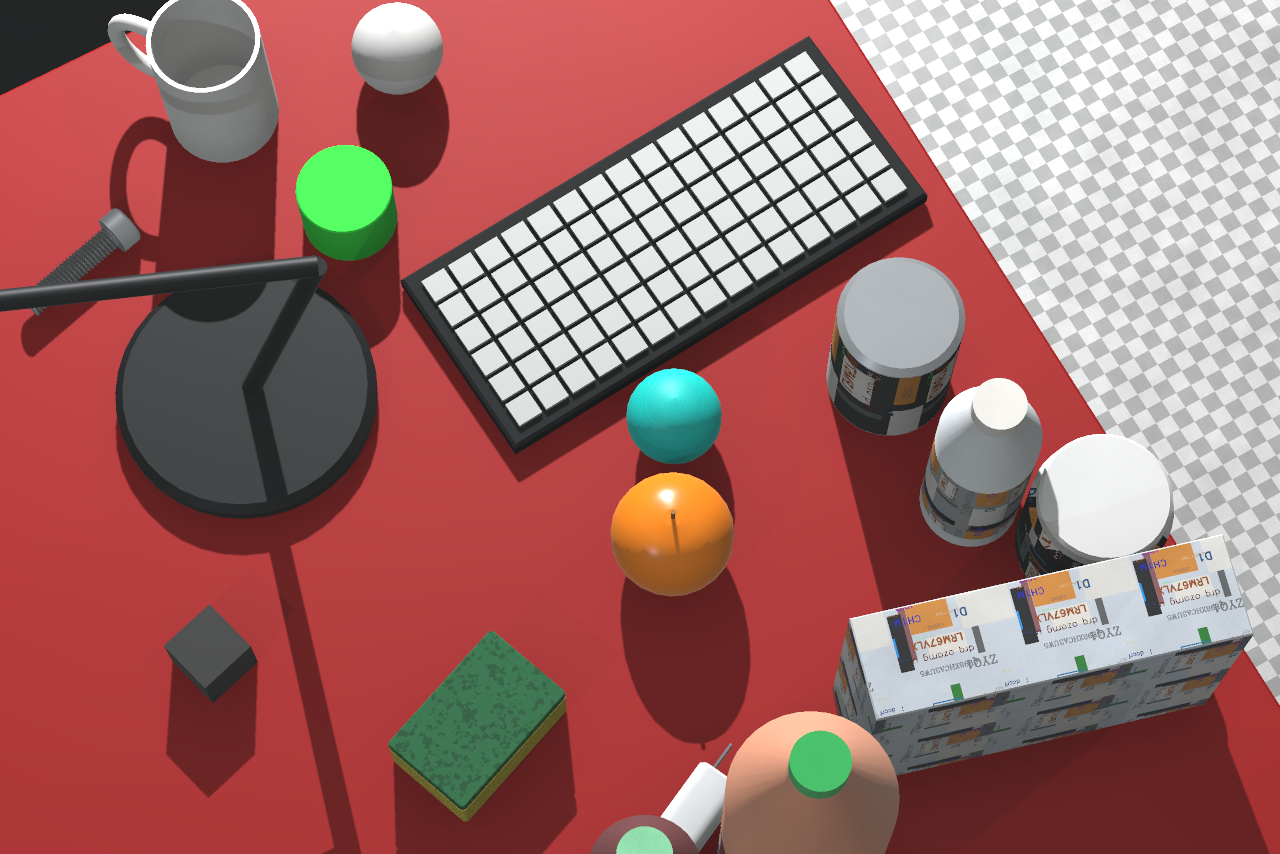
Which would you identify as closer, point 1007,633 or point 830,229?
point 1007,633

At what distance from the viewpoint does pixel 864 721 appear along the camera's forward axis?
170.6 cm

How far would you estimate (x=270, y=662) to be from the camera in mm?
1828

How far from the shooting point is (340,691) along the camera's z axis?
1822 millimetres

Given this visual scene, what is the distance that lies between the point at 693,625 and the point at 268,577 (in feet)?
0.833

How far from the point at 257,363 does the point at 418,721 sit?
234mm

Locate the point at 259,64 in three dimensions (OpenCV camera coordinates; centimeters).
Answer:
(-22.7, -21.7, 185.7)

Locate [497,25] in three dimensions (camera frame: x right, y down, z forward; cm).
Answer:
(-9.0, -25.4, 196.4)

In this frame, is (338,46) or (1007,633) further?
(338,46)

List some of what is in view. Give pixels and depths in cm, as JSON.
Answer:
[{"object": "sponge", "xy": [478, 726], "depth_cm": 177.5}]

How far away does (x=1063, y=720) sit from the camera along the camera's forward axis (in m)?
1.768

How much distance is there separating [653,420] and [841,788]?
0.380 meters

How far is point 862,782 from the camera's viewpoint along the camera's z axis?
152.7cm

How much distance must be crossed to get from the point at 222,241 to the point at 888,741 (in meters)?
0.529

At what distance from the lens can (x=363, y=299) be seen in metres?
1.903

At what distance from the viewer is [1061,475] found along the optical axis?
5.790ft

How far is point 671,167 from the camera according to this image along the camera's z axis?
75.45 inches

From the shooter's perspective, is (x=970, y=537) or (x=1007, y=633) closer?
(x=1007, y=633)
